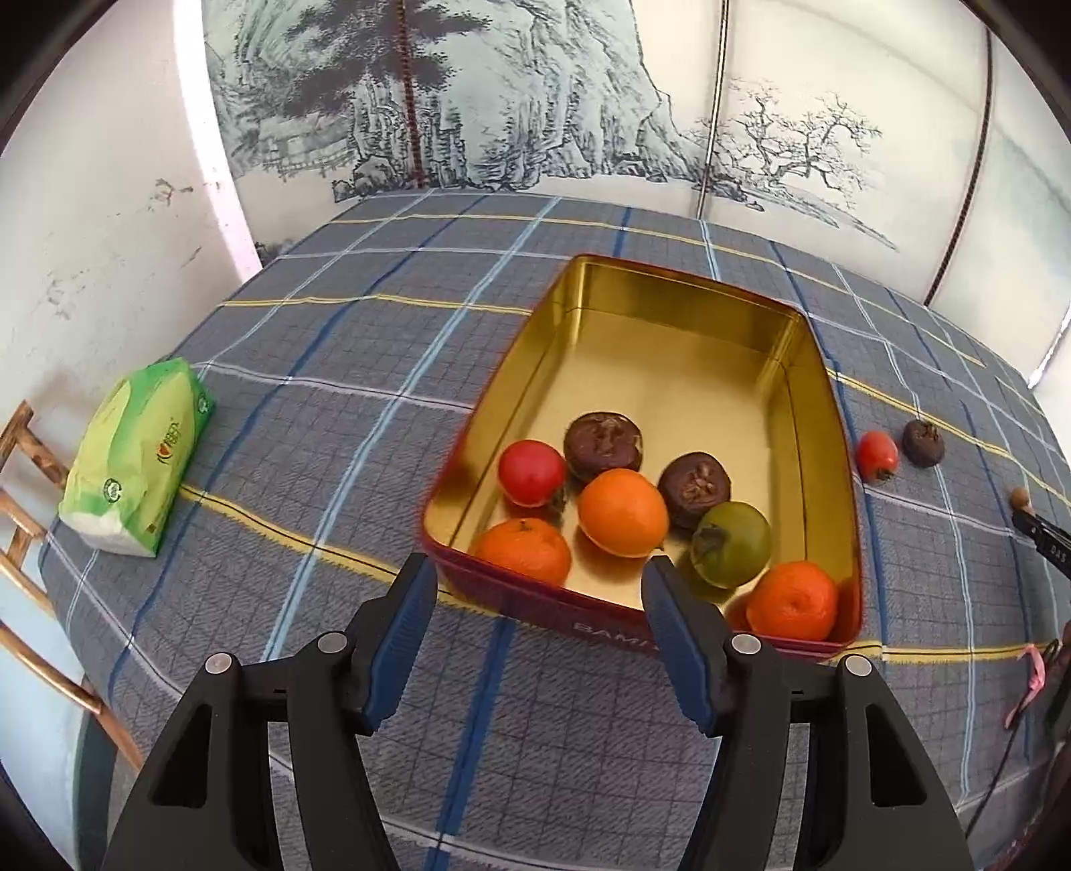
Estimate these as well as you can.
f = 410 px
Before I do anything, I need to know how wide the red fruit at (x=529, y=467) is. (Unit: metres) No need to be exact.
Approx. 0.03 m

